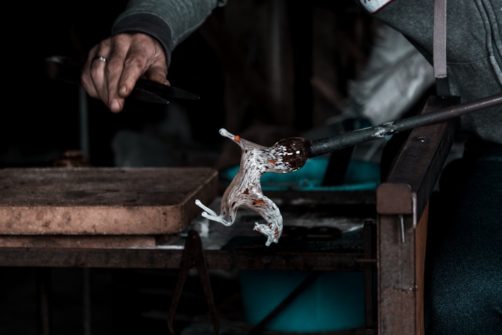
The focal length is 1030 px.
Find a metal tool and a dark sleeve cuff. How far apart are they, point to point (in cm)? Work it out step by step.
Metal tool: pixel (138, 92), depth: about 145.1 cm
Dark sleeve cuff: pixel (146, 28), depth: about 152.0 cm
Gap across the image: about 9.9 cm
Depth gap = 152.0 - 145.1 = 6.9 cm
Distance = sqrt(gap across the image^2 + depth gap^2) = sqrt(9.9^2 + 6.9^2) = 12.1 cm
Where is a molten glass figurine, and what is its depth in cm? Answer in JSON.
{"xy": [252, 186], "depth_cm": 128.5}
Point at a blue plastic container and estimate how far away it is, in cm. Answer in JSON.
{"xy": [309, 305], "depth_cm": 165.3}
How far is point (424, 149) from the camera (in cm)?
120.2
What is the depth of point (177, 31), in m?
1.607
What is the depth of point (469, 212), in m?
1.323
